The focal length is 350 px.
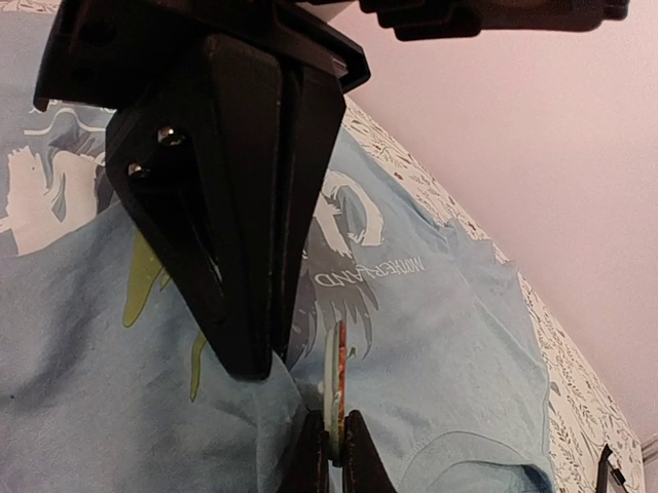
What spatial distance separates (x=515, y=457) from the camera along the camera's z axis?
18.9 centimetres

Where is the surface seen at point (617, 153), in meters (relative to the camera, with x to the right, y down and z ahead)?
(0.438, -0.139, 0.398)

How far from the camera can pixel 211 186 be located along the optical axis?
70mm

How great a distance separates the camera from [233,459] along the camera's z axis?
4.25 inches

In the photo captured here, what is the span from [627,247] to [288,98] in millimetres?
569

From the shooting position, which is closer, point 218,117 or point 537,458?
point 218,117

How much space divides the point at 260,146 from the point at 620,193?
56.8 cm

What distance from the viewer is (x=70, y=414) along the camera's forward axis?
8.7 centimetres

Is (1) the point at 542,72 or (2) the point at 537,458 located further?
(1) the point at 542,72

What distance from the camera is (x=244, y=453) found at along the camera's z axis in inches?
4.38

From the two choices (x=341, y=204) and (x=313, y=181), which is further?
(x=341, y=204)

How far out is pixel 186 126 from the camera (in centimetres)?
6.7

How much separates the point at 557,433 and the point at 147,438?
33.1cm

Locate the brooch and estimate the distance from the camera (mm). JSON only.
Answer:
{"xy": [334, 375], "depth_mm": 88}

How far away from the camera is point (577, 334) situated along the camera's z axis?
1.517ft

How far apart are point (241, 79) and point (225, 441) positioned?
11.8 cm

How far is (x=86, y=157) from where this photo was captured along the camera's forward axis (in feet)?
0.555

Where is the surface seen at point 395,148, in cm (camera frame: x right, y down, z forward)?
(10.7, -15.9, 55.7)
